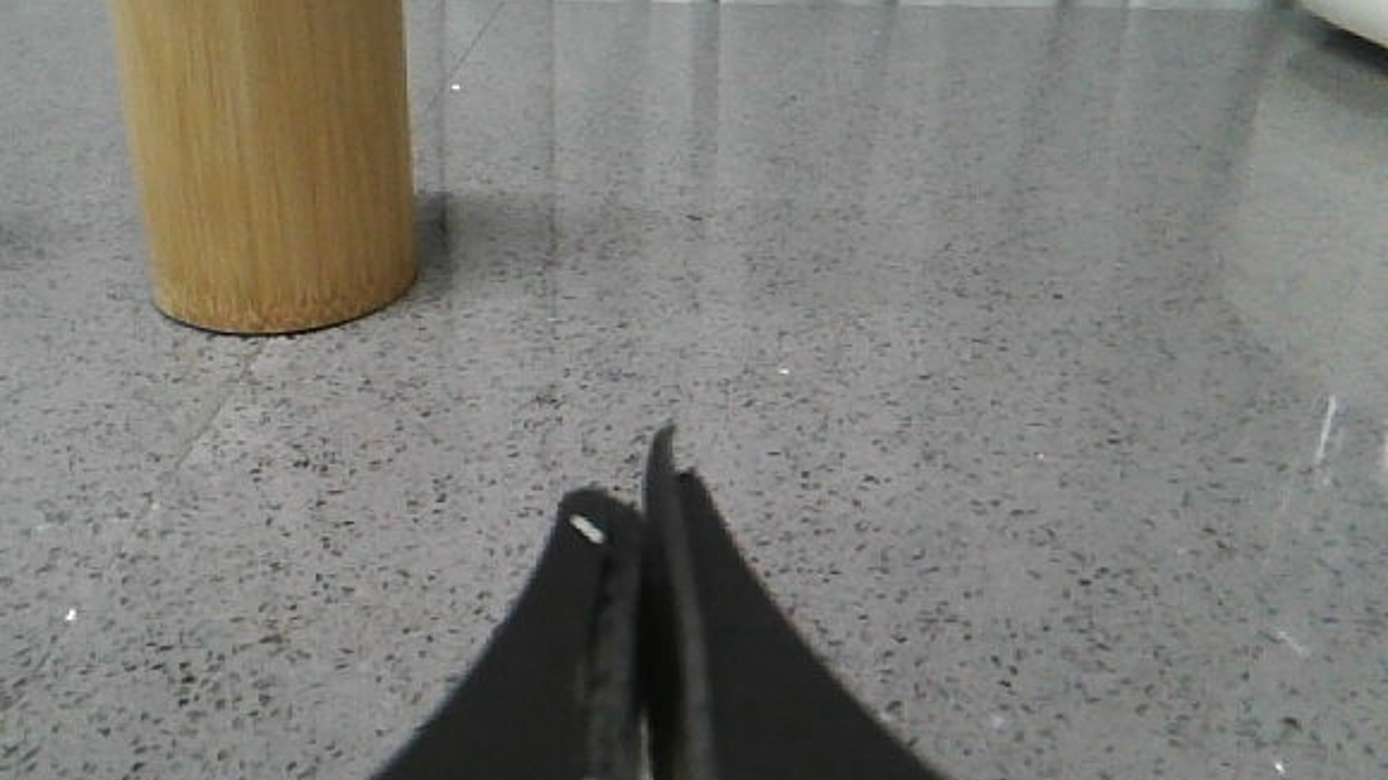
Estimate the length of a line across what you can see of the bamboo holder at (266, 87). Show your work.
True size ≈ 7.9 cm
Opposite edges: (123, 98), (408, 65)
Apparent size = √((408 − 123)² + (98 − 65)²) = 287 px
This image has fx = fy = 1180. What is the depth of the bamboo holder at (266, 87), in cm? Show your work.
Distance = focal length × true size / apparent size = 1180 × 7.9 / 287 = 32.5 cm
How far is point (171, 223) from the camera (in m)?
0.335
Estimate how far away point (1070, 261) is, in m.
0.394
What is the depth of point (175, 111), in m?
0.318
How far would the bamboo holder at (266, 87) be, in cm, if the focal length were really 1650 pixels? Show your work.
Distance = focal length × true size / apparent size = 1650 × 7.9 / 287 = 45.4 cm
